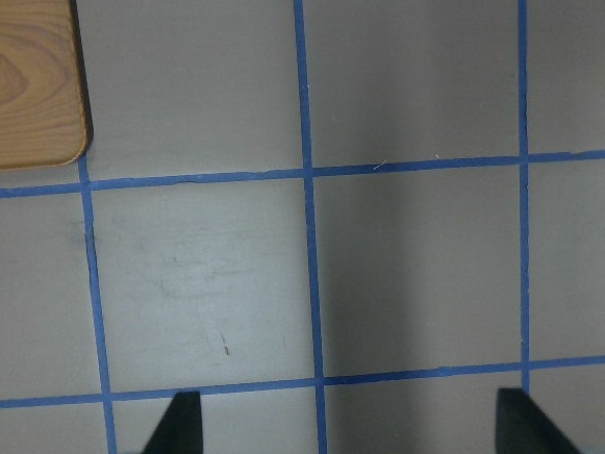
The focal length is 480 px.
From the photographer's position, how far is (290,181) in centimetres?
52.9

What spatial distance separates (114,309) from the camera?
21.20 inches

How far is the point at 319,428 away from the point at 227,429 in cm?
10.6

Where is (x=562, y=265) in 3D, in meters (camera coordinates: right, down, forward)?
(0.298, 0.044, 0.547)

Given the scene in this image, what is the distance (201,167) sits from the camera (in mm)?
525

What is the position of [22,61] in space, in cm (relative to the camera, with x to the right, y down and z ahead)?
(-29.3, -17.3, 50.6)

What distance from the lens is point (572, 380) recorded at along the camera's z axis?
0.561m

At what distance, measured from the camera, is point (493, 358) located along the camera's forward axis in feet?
1.823

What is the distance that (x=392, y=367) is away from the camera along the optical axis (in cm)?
55.4

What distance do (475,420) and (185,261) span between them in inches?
15.06

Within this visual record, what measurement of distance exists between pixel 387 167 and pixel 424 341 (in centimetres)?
20.3

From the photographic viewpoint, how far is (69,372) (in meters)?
0.544

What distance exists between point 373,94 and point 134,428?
0.462 m

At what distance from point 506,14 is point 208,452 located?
0.593 metres

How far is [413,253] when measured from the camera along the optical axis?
541mm

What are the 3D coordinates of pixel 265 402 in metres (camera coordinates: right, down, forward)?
(-0.043, 0.201, 0.554)

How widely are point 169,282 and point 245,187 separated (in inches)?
5.32

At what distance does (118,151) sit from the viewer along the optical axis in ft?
1.709
